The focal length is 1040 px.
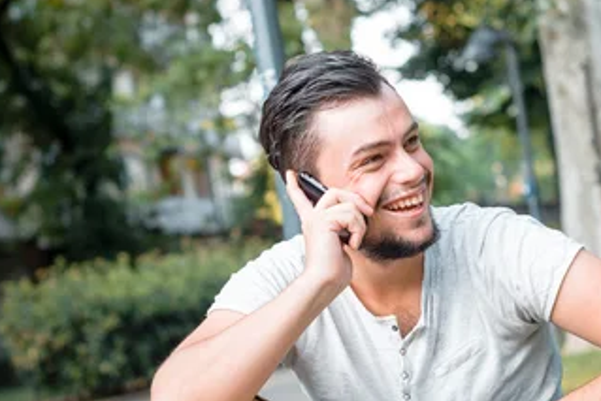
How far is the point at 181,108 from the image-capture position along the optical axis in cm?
2435

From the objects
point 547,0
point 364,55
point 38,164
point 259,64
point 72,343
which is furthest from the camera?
point 38,164

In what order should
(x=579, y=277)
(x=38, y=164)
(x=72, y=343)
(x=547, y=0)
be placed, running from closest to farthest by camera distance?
(x=579, y=277) < (x=547, y=0) < (x=72, y=343) < (x=38, y=164)

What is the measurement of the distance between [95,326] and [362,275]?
13235 mm

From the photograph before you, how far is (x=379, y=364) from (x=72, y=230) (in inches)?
1081

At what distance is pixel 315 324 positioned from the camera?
285 centimetres

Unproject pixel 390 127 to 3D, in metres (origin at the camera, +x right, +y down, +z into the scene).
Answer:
(0.25, -0.20, 2.86)

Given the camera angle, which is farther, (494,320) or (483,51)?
(483,51)

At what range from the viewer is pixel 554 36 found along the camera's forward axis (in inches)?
460

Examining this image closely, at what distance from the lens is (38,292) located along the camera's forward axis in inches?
643

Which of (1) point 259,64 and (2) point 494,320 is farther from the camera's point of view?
(1) point 259,64

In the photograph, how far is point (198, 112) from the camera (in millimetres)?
24776

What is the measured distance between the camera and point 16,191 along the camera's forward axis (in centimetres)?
3824

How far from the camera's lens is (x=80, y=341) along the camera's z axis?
15834 mm

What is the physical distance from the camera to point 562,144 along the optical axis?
11.7m

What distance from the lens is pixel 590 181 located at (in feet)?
37.7

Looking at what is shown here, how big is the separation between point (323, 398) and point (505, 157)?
56.0 metres

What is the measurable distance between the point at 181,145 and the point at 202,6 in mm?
6344

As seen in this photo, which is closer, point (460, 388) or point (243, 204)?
point (460, 388)

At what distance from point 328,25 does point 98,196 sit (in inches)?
450

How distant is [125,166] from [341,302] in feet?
93.5

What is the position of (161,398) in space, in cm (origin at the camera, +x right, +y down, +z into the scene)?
(-34, 48, 253)

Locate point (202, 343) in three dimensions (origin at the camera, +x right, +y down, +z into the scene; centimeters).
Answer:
(-25, 37, 267)
